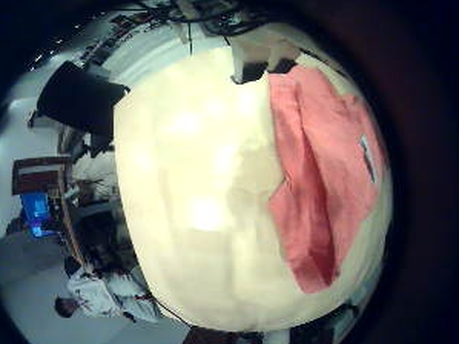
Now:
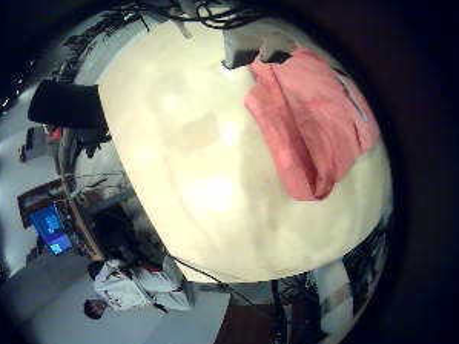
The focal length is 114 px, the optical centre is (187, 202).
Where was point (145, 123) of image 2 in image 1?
[154, 198]
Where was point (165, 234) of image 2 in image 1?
[151, 282]
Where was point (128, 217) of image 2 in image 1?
[114, 220]
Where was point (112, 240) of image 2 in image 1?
[94, 238]
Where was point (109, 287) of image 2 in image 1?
[82, 287]
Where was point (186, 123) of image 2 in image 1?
[193, 226]
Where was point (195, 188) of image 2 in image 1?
[186, 271]
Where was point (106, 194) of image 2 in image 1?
[100, 193]
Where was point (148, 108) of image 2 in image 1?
[160, 184]
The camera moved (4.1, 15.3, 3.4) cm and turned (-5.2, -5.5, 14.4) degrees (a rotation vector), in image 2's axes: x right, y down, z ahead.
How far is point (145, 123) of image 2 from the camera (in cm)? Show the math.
Match in image 1: (154, 198)
Lens distortion: too large to triangulate
Depth by eye ≈ 20.5 cm
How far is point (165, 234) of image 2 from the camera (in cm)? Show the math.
Match in image 1: (151, 282)
Lens distortion: too large to triangulate
Depth by eye ≈ 29.8 cm
